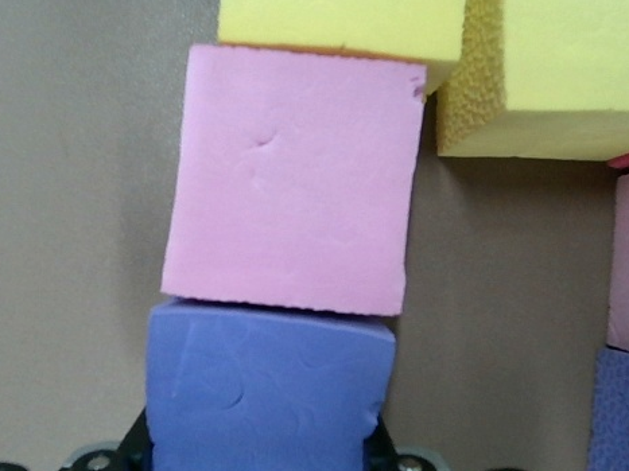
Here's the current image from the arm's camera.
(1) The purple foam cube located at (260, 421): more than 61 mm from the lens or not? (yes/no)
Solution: Yes.
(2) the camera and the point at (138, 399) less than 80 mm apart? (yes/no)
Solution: No.
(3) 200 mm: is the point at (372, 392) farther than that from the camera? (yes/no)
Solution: No.
